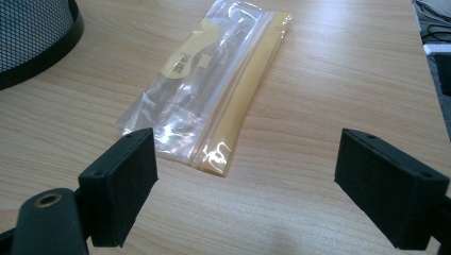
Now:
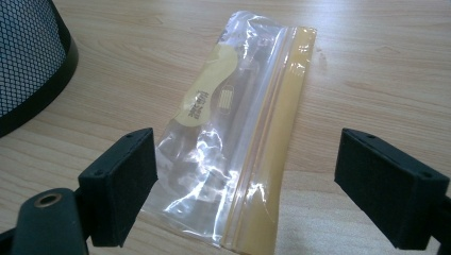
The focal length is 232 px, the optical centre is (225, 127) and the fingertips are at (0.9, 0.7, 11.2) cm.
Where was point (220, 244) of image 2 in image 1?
[188, 163]
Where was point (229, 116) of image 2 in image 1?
[206, 74]
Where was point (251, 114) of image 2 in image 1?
[226, 75]
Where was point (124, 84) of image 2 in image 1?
[122, 49]
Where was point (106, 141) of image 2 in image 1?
[104, 90]
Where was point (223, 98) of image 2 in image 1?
[203, 60]
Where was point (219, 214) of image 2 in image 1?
[189, 141]
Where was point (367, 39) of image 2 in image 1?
[332, 24]
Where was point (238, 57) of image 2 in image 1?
[220, 32]
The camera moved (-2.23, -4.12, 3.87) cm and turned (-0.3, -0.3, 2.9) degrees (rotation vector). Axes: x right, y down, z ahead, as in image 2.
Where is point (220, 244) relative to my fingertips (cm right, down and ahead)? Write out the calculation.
In image 1: (188, 163)
Lens distortion: small
Without the rotation = (188, 163) rotated by (0.3, 0.3, -2.9) degrees = (191, 164)
Shift in y = 164 - 244 = -80 px
Pixels from centre = 164 - 127 = 37 px
Depth = (focal length * move down - pixels from centre * move ahead) / shift = (232 * (-4.12) - 37 * 3.87) / (-80) = (-955.84 - 143.19) / (-80) = -1099.03 / (-80) = 13.7 cm
Right of the camera = (x - centre x) * depth / focal length = (220 - 225) * 13.7 / 232 = -0.3 cm
Down from the camera = (y - centre y) * depth / focal length = (244 - 127) * 13.7 / 232 = 6.9 cm
From the fingertips = (right, down, depth) - fingertips = (-0.3, 6.9, 13.7) - (0.9, 0.7, 11.2) = (-1.2, 6.2, 2.5) cm
Between the fingers? no
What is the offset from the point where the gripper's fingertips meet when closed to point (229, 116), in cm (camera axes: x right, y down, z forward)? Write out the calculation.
In image 1: (206, 74)
Lens distortion: small
Without the rotation = (206, 74) rotated by (0.3, 0.3, -2.9) degrees = (205, 74)
Shift in y = 74 - 116 = -42 px
Pixels from centre = 74 - 127 = -53 px
Depth = (focal length * move down - pixels from centre * move ahead) / shift = (232 * (-4.12) - (-53) * 3.87) / (-42) = (-955.84 - (-205.11)) / (-42) = -750.73 / (-42) = 17.9 cm
Right of the camera = (x - centre x) * depth / focal length = (229 - 225) * 17.9 / 232 = 0.3 cm
Down from the camera = (y - centre y) * depth / focal length = (116 - 127) * 17.9 / 232 = -0.8 cm
From the fingertips = (right, down, depth) - fingertips = (0.3, -0.8, 17.9) - (0.9, 0.7, 11.2) = (-0.6, -1.5, 6.7) cm
Between the fingers? no
